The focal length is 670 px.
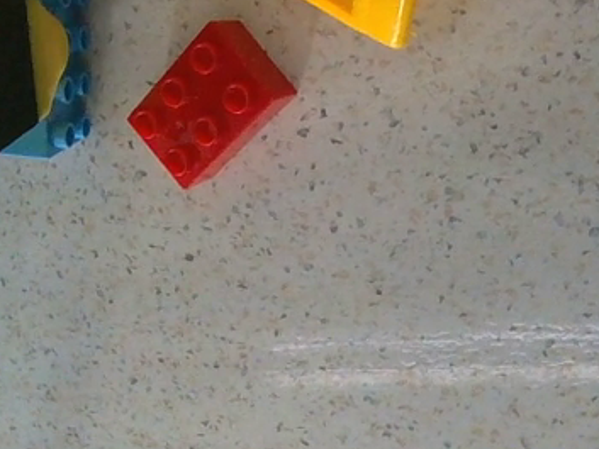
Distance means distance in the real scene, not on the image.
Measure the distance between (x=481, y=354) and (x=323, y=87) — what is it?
104 mm

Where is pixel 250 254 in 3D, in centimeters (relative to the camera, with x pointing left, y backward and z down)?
(1.8, -24.9, 1.2)

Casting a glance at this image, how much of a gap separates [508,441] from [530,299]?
0.055 metres

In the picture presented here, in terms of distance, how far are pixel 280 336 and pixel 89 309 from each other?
0.092 m

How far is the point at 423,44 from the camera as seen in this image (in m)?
0.203

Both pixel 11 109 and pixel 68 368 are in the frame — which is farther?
pixel 68 368

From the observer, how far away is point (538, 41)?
18.9 cm

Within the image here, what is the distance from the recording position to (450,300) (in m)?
0.222

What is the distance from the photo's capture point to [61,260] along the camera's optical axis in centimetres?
28.8

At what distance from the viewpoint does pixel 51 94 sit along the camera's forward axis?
201 mm

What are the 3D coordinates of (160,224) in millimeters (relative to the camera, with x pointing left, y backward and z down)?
(54, -261, 0)

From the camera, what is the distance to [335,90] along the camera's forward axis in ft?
0.714

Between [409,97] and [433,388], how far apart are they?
0.103 m

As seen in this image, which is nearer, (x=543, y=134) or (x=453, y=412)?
(x=543, y=134)

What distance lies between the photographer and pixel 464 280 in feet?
0.716

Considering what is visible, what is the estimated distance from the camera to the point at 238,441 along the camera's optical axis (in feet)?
0.912

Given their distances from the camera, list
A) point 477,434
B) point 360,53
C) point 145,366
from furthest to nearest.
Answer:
point 145,366 → point 477,434 → point 360,53

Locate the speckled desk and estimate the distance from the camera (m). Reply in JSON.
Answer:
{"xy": [542, 177], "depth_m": 0.199}
